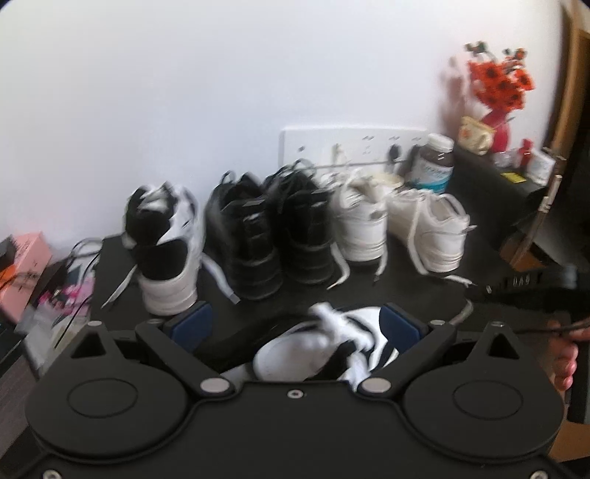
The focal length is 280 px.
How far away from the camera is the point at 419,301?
412mm

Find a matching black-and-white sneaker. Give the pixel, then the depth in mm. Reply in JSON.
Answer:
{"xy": [166, 251], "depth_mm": 302}

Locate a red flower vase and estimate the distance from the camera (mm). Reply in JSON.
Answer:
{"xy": [497, 96], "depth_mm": 505}

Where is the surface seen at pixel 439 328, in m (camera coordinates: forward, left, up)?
(0.083, -0.050, -0.031)

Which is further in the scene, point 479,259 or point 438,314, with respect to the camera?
point 479,259

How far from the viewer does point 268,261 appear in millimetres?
378

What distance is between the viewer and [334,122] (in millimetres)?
572

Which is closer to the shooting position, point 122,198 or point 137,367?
point 137,367

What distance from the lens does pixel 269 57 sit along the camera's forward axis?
442 millimetres

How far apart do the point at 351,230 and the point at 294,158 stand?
0.234 meters

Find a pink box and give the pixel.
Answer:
(22,268)

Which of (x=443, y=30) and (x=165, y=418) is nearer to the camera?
(x=165, y=418)

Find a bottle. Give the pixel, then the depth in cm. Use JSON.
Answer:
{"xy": [431, 170], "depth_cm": 61.6}

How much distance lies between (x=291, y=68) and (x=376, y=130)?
0.866 ft

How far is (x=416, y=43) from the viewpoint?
1.683 feet

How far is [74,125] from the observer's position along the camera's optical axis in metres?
0.361

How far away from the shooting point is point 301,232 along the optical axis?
39.6 centimetres

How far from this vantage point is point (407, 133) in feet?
2.158

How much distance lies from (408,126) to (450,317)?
0.511 metres

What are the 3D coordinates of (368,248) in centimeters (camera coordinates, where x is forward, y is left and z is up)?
(44.7, -12.1, -1.6)

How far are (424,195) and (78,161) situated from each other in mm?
662
